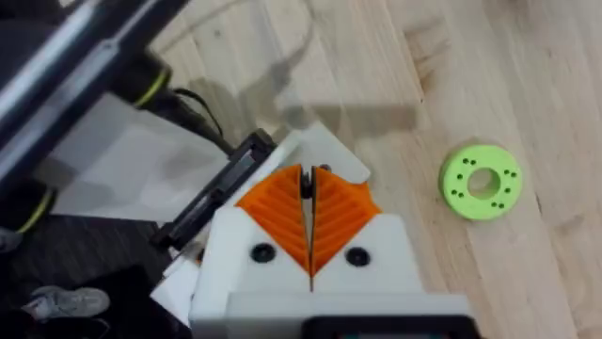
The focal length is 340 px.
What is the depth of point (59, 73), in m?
0.103
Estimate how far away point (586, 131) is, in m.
0.402
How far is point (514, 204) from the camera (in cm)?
41.6
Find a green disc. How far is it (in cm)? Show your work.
Position in the image: (482, 203)
Endpoints: (439, 182), (521, 182)
Size in pixels = 521 - 439 = 82 px
Actual size ≈ 9.1 cm
Depth = focal length * actual size / size in pixels = 340 * 9.1 / 82 = 37.7 cm
